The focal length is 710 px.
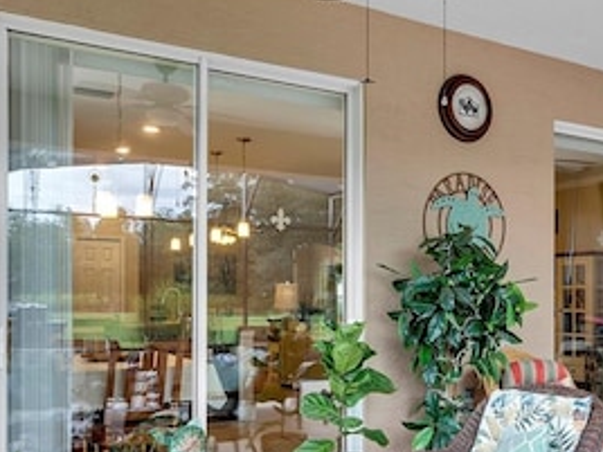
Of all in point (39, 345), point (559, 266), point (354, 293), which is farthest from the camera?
point (559, 266)

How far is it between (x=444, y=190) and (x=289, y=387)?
1.60 metres

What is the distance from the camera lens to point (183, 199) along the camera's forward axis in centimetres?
390

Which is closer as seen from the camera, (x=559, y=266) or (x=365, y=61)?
(x=365, y=61)

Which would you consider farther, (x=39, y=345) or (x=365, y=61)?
(x=365, y=61)

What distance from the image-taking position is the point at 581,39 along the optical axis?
183 inches

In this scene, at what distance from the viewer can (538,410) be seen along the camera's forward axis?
2726mm

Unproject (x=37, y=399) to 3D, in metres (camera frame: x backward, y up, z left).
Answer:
(-3.52, -0.83, 1.23)

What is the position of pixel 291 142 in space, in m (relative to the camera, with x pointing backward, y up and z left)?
(-4.29, 0.48, 0.04)

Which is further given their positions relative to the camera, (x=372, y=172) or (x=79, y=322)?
(x=372, y=172)

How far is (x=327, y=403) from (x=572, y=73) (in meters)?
3.14

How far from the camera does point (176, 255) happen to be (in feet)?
12.6

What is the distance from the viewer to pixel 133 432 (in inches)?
147

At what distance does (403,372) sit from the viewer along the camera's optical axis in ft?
14.2

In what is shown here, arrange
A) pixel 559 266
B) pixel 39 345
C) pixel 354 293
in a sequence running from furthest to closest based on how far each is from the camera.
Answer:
pixel 559 266
pixel 354 293
pixel 39 345

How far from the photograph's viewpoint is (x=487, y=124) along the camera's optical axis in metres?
4.71

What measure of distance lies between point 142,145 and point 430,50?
6.31 ft

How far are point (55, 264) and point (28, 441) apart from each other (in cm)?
85

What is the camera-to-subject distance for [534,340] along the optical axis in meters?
4.83

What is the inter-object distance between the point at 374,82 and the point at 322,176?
66 centimetres

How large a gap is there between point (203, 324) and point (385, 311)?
44.3 inches

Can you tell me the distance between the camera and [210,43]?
3.96 metres

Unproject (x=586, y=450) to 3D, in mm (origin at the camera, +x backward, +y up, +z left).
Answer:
(-2470, -844, -1069)
